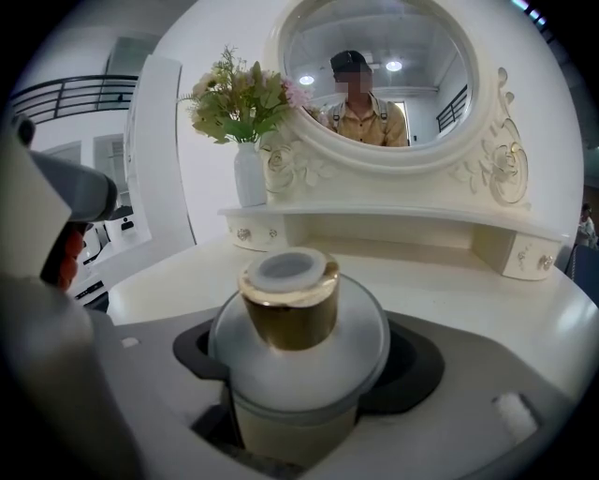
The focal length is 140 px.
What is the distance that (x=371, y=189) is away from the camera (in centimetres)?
25.4

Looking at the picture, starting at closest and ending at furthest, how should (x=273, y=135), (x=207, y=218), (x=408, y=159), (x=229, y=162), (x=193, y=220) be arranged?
(x=408, y=159), (x=273, y=135), (x=229, y=162), (x=207, y=218), (x=193, y=220)

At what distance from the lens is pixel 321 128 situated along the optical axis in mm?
240

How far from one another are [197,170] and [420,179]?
31.47 inches

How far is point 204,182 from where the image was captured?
532 millimetres

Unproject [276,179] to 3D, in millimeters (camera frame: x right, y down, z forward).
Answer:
(-58, -141, 324)

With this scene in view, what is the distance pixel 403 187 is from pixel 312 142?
20.3 centimetres

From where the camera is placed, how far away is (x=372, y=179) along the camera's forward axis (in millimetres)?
246

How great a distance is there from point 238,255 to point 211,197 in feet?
1.409

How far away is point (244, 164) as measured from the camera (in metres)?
0.241

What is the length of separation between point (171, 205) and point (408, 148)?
1021mm

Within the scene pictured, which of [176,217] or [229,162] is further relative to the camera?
[176,217]

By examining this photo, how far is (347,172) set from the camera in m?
0.262

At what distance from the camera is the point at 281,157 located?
0.289m

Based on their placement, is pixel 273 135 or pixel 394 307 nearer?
pixel 394 307

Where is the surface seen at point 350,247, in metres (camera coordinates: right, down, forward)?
(0.097, 0.018, 0.266)

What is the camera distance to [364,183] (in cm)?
25.5
